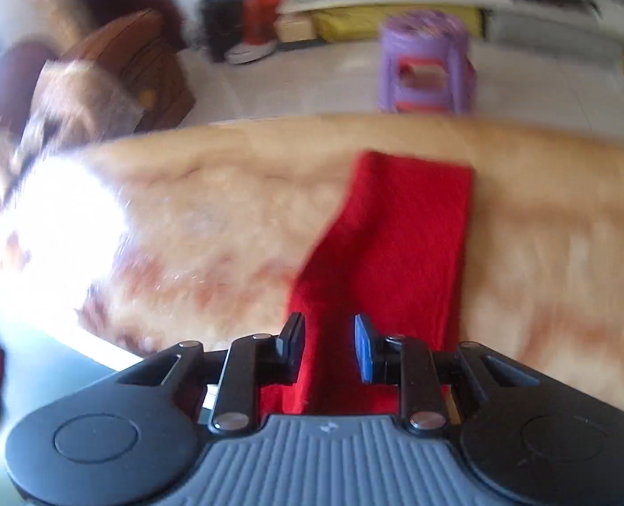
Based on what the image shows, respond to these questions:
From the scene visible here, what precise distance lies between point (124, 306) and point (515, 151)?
414mm

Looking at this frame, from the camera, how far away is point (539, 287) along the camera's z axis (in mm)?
201

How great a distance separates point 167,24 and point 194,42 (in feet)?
0.904

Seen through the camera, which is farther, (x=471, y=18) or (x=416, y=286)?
(x=471, y=18)

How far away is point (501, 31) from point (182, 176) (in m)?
1.466

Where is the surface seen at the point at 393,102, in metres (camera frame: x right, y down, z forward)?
(0.257, -0.487, 0.964)

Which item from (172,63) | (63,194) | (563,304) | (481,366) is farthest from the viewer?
(172,63)

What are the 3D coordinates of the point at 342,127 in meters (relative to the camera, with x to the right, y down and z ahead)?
(0.031, -0.131, 0.327)

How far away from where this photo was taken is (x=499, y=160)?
0.857ft

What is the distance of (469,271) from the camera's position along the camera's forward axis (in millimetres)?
224

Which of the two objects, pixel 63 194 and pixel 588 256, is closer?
pixel 588 256

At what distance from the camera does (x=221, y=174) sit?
1.123 feet

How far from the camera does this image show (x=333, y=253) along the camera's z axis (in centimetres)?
23.4

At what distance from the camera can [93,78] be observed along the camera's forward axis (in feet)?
2.839

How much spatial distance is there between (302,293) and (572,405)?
0.180 m

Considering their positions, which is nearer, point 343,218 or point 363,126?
point 343,218

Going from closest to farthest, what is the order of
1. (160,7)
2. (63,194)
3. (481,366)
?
(481,366) → (63,194) → (160,7)

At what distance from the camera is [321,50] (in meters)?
1.384

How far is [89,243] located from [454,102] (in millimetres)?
988

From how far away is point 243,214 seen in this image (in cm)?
30.6

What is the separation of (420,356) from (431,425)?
2.8cm

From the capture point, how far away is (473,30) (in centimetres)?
110.1

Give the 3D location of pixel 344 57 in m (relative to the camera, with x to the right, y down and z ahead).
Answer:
(0.136, -0.886, 1.302)
